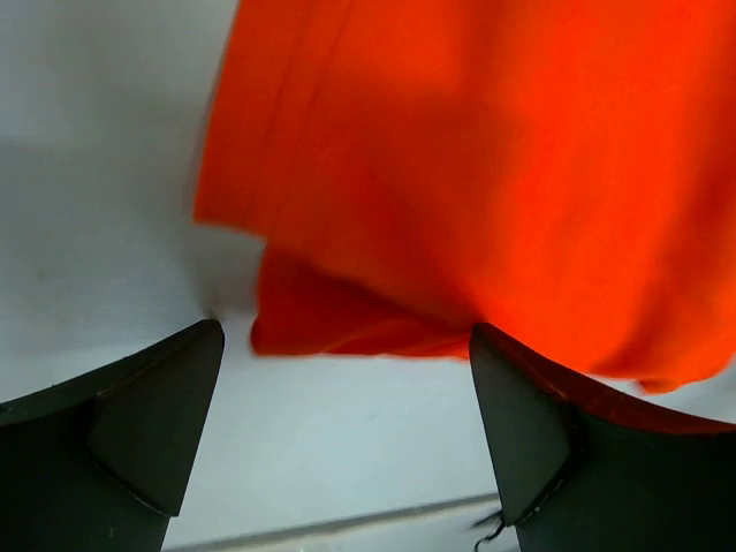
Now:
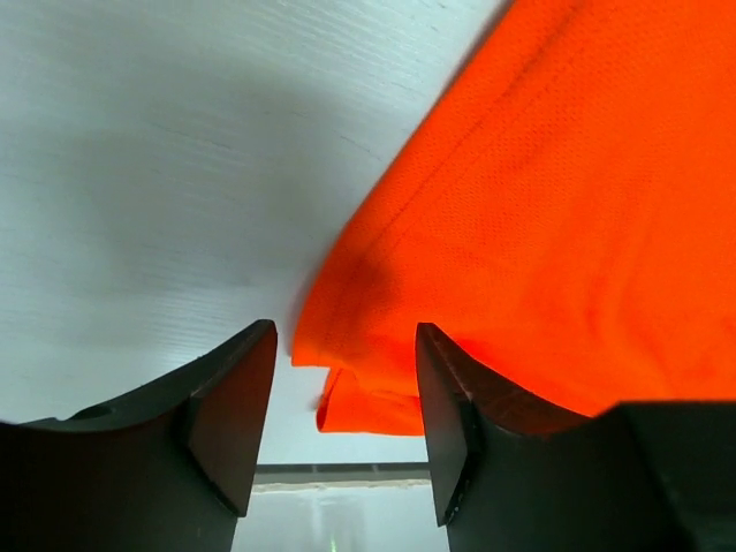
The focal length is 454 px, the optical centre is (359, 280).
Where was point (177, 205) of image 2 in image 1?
out of view
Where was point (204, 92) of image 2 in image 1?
out of view
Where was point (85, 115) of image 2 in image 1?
out of view
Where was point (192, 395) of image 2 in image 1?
on the gripper
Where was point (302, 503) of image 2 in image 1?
out of view
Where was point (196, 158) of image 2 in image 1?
out of view
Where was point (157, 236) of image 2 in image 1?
out of view
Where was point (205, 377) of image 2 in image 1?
on the gripper
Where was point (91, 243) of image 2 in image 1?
out of view
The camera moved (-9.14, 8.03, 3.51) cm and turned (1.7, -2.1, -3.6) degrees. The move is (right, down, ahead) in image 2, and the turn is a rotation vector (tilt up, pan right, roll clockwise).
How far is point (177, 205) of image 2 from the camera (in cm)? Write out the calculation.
In image 1: out of view, so can't triangulate
Estimated depth ~ 13.5 cm
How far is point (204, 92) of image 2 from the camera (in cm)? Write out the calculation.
In image 1: out of view, so can't triangulate
Estimated depth ~ 11.2 cm
